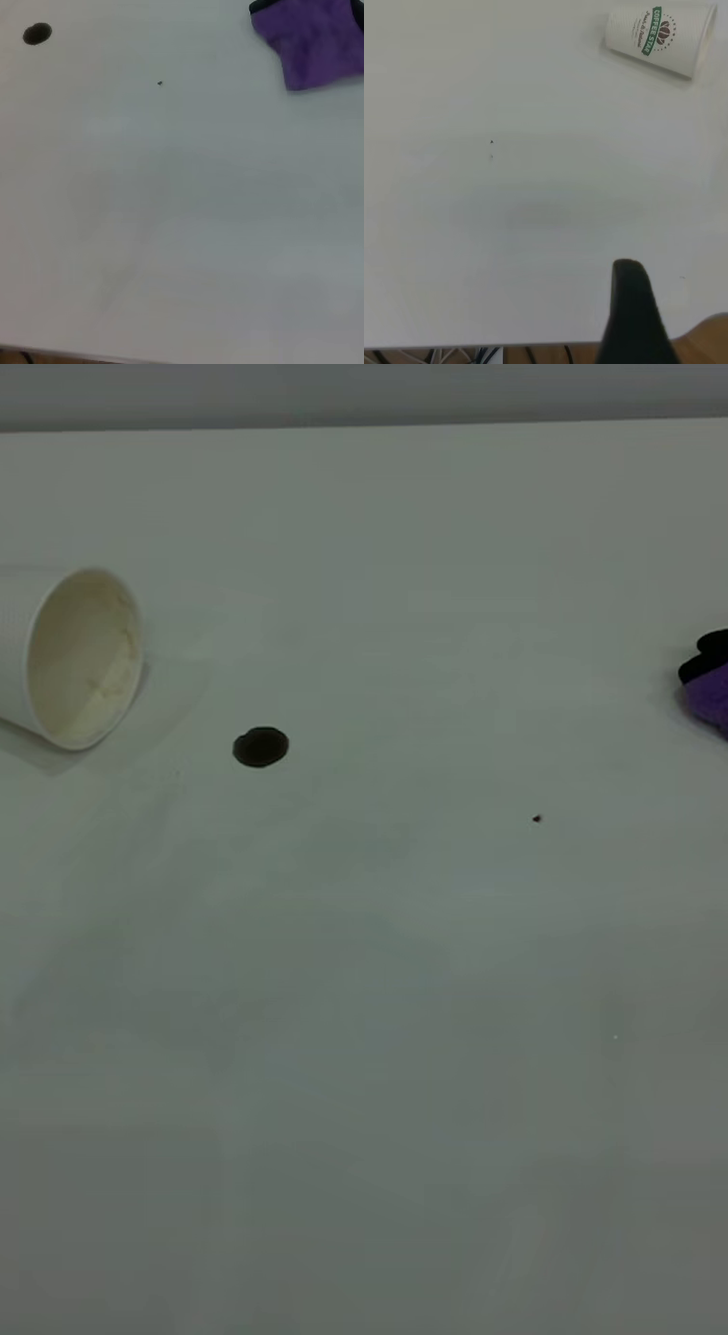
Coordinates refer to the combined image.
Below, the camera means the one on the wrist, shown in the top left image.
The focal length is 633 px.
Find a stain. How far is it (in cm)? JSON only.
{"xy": [38, 34], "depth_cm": 63.6}
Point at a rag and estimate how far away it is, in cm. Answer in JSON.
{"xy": [319, 41], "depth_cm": 59.3}
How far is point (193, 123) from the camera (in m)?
0.564
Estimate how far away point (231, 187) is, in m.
0.526
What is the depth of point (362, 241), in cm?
49.2
